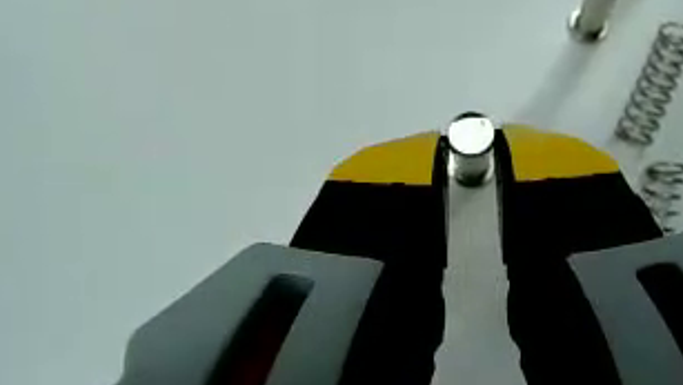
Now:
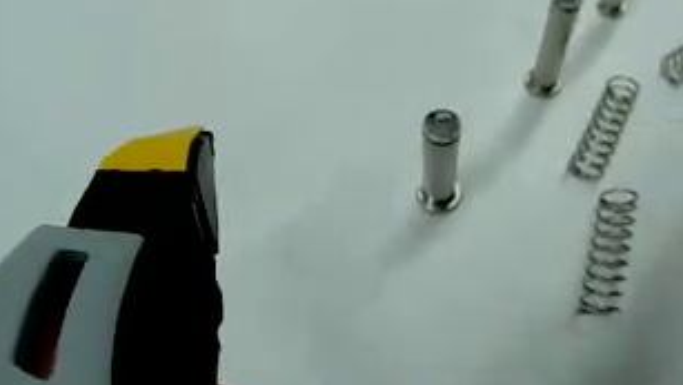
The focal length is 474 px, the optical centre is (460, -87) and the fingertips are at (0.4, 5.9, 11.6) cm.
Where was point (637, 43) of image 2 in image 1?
out of view
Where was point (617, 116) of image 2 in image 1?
[670, 70]
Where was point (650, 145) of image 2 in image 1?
out of view
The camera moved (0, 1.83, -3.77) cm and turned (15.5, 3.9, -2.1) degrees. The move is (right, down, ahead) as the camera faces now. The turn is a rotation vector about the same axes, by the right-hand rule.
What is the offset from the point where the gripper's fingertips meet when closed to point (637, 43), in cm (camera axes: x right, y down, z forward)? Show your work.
In image 1: out of view, so can't triangulate
Depth ≈ 23.8 cm
Right of the camera ≈ 9.6 cm
Down from the camera ≈ 7.1 cm
From the fingertips = (right, down, depth) − fingertips = (9.6, 7.1, 23.8) − (0.4, 5.9, 11.6) = (9.2, 1.2, 12.2) cm
Between the fingers? no
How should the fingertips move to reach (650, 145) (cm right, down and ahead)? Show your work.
In image 1: out of view, so can't triangulate
Depth ≈ 18.5 cm
Right of the camera ≈ 8.7 cm
Down from the camera ≈ 10.6 cm
From the fingertips = (right, down, depth) − fingertips = (8.7, 10.6, 18.5) − (0.4, 5.9, 11.6) = (8.3, 4.7, 6.9) cm
Between the fingers? no
